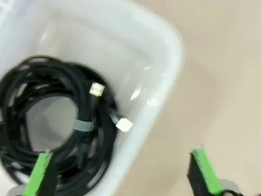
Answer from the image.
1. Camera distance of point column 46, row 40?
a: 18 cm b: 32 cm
b
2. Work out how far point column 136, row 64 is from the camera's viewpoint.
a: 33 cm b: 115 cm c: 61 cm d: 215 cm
a
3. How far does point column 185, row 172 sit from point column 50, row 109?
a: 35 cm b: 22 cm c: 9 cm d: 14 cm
b
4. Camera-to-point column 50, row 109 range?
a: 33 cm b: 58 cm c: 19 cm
a
